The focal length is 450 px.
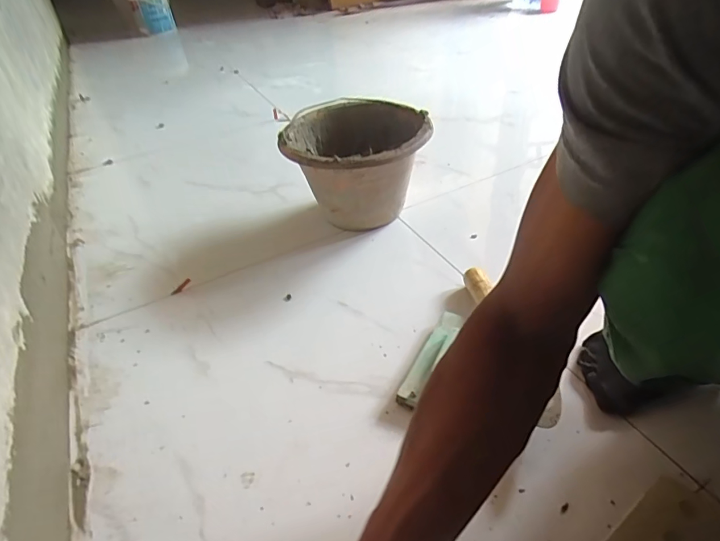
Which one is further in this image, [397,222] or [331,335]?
[397,222]

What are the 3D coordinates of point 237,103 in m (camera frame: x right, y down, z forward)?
(-0.359, -0.493, 1.341)

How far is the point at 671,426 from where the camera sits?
0.463 meters

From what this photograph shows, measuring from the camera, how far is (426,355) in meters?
0.553

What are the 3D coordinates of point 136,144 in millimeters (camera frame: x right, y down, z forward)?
(-581, -328, 1198)

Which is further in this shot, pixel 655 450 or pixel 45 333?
pixel 45 333

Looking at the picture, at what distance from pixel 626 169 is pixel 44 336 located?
2.441 feet

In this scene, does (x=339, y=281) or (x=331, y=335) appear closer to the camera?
(x=331, y=335)

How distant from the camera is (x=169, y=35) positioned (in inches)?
92.66

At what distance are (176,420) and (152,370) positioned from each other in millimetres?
98

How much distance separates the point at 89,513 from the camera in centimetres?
47.4

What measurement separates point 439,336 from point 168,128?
3.495 feet

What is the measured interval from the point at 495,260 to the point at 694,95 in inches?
28.52

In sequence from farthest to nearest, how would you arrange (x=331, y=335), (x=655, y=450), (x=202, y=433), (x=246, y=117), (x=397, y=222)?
(x=246, y=117), (x=397, y=222), (x=331, y=335), (x=202, y=433), (x=655, y=450)

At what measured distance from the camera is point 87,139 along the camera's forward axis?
130.4 centimetres

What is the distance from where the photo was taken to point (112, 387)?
59.8 cm

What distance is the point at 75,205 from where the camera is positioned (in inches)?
39.12

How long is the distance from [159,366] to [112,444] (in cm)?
11.3

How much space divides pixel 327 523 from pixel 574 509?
23.8 cm

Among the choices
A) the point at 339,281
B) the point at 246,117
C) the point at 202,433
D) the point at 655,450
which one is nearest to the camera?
the point at 655,450

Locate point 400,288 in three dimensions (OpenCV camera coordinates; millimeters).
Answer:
(64, 27, 690)

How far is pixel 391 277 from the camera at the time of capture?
2.341ft

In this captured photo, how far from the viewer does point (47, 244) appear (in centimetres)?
75.6
